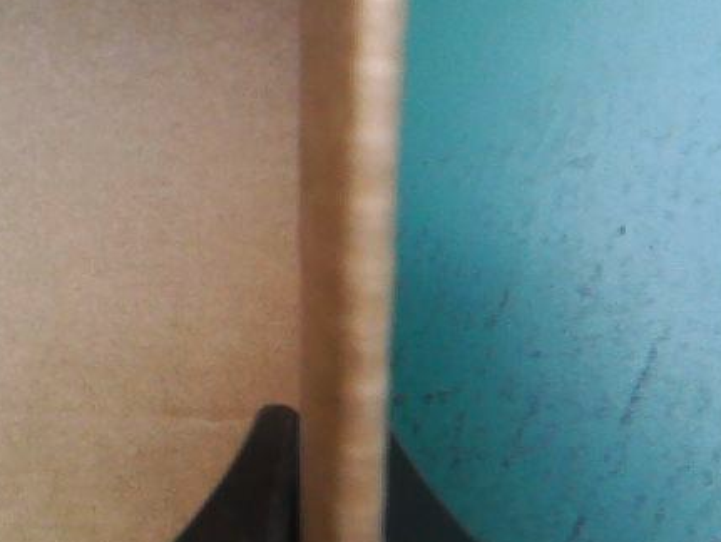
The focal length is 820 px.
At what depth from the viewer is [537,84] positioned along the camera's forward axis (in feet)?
0.952

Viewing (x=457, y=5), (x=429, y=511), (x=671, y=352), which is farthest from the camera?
(x=457, y=5)

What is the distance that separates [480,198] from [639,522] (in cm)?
11.3

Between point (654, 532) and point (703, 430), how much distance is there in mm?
34

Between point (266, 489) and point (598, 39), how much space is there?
23.9cm

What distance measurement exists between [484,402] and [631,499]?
2.01 inches

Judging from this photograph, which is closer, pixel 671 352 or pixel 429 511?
pixel 429 511

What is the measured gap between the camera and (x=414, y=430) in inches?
10.99

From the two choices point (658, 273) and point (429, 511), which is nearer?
point (429, 511)

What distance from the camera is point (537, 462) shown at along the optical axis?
0.267 metres

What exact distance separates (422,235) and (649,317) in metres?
0.077

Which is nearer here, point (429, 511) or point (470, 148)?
point (429, 511)

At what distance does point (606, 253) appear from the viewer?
0.274m

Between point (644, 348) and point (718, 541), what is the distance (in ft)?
0.190

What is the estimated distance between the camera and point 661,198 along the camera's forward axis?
0.272m

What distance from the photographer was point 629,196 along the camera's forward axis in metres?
0.275

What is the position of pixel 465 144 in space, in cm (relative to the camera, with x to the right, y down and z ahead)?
(3.7, -4.5, 29.3)

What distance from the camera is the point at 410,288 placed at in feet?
0.946

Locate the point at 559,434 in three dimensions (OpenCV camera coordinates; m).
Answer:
(0.062, 0.051, 0.267)

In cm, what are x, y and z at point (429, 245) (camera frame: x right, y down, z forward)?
(2.4, -0.9, 28.9)

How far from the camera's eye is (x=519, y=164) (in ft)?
0.940

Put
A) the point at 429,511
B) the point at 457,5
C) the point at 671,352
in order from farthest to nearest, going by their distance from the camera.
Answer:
1. the point at 457,5
2. the point at 671,352
3. the point at 429,511

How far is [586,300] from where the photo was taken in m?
0.273
